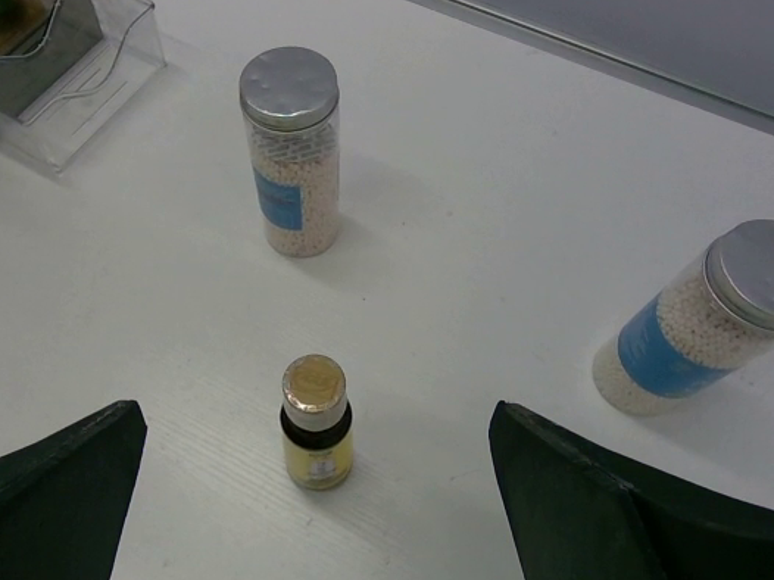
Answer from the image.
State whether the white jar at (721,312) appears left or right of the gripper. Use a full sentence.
With respect to the fingers, the white jar at (721,312) is located on the right.
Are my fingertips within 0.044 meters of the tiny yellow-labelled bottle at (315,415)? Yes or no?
no
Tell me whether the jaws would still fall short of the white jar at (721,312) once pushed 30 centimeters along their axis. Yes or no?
no
